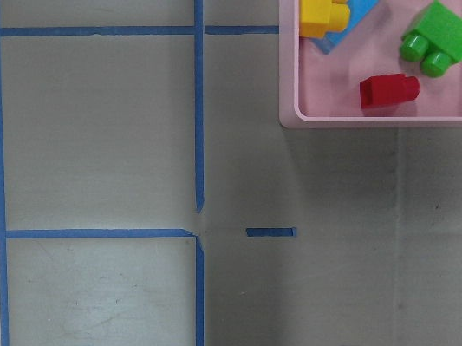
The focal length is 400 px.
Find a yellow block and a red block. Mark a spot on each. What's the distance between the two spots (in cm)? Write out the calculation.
Yellow block: pixel (322, 16), depth ≈ 40.8 cm
Red block: pixel (395, 88), depth ≈ 44.3 cm
Offset in the image plane ≈ 11.2 cm
Depth offset = 44.3 - 40.8 = 3.5 cm
Total distance = √(offset in the image plane² + depth offset²) = √(11.2² + 3.5²) = 11.7 cm
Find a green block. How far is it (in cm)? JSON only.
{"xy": [432, 41], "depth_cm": 43.7}
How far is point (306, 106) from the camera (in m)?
0.48
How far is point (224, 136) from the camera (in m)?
0.48
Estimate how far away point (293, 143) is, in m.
0.48
